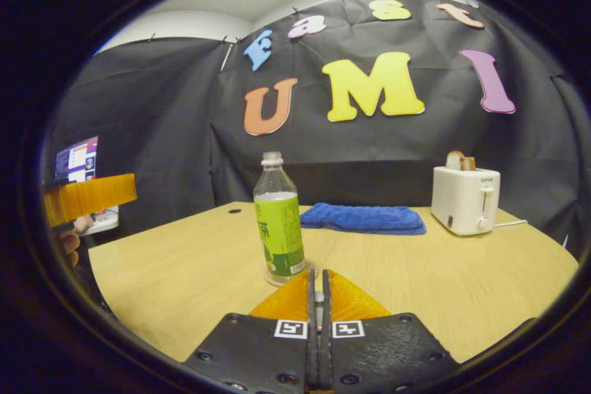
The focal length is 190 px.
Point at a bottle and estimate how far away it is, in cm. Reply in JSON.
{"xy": [275, 192], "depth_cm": 22.4}
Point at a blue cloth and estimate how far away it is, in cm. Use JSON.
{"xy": [385, 220], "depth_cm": 45.1}
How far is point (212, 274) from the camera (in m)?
0.259
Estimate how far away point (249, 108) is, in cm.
80.1
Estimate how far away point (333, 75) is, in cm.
61.4
